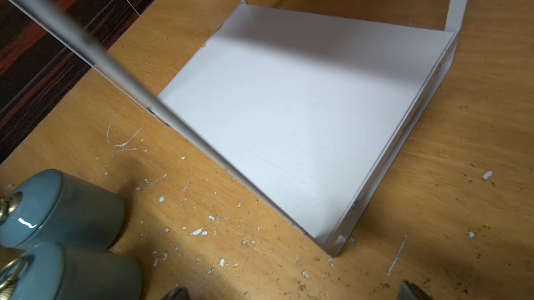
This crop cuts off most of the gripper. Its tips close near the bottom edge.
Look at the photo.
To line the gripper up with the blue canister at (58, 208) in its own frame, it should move 222 mm left and 47 mm down.
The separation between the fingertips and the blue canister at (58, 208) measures 256 mm.
